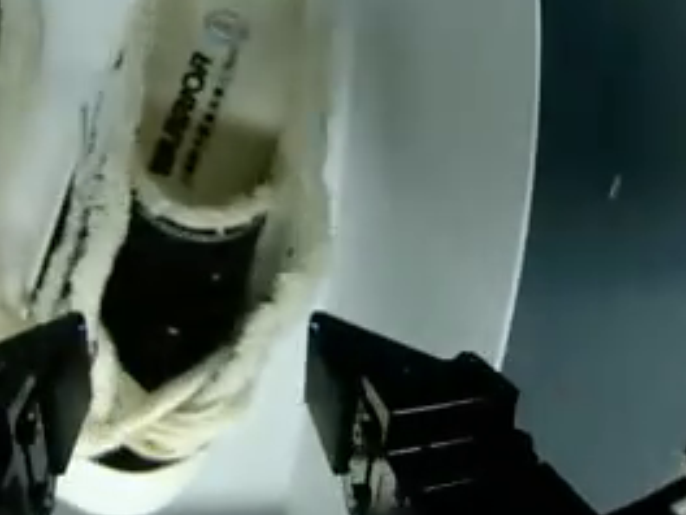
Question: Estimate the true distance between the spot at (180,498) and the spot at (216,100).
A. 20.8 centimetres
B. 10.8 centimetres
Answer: A.

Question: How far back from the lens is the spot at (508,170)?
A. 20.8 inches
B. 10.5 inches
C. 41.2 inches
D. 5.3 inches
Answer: D.

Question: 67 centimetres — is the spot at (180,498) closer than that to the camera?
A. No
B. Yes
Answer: B.

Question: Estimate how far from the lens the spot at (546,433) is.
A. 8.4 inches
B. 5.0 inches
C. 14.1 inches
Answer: C.

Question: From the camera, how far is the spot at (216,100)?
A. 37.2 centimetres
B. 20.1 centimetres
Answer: B.

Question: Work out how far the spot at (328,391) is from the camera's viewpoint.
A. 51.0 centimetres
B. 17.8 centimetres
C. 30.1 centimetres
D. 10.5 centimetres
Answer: D.

